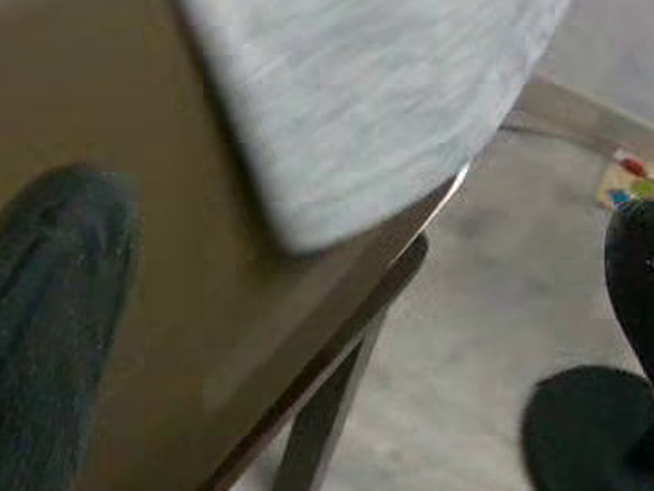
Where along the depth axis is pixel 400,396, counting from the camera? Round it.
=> 96 cm.
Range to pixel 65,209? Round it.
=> 8 cm.
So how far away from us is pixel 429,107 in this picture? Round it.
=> 24 cm.
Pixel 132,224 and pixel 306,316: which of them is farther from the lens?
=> Pixel 306,316.
